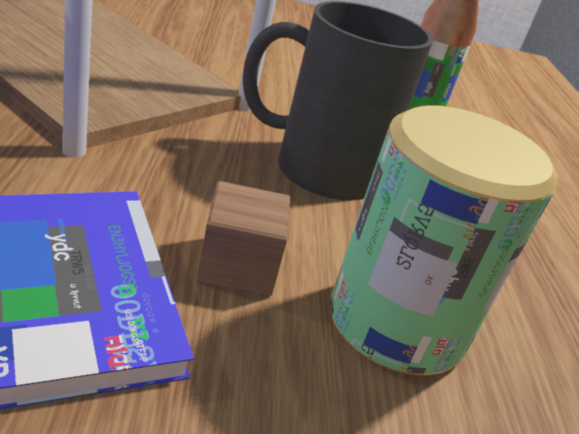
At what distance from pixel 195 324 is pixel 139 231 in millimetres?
60

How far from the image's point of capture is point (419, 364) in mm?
294

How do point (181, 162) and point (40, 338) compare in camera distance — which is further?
point (181, 162)

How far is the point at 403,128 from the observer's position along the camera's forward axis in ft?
0.864

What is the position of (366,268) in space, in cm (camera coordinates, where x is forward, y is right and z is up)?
(28.4, 3.5, -2.3)

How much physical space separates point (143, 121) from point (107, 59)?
0.317 ft

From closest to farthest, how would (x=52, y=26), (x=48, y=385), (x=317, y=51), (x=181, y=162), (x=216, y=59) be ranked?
1. (x=48, y=385)
2. (x=317, y=51)
3. (x=181, y=162)
4. (x=52, y=26)
5. (x=216, y=59)

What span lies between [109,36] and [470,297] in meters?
0.390

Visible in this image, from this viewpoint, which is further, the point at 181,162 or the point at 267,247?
the point at 181,162

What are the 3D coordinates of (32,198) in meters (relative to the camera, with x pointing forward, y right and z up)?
(0.328, -0.134, 0.010)

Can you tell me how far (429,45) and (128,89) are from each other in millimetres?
215

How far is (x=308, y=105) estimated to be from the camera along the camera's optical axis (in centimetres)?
39.4

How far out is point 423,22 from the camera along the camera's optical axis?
49.5 centimetres

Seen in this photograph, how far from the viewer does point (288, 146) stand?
1.382ft

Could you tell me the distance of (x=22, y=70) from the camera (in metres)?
0.444

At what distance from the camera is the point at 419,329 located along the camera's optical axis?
11.07 inches

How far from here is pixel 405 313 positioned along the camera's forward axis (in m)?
0.278
